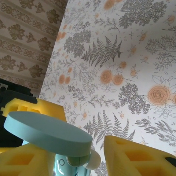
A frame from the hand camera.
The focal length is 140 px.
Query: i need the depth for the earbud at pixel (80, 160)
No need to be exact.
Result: 9 cm
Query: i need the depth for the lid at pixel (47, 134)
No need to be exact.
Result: 7 cm
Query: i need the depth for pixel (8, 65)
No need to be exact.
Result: 62 cm
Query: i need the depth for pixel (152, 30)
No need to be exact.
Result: 34 cm
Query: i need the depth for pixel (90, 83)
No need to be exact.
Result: 44 cm
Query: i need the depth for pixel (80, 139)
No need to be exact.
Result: 8 cm
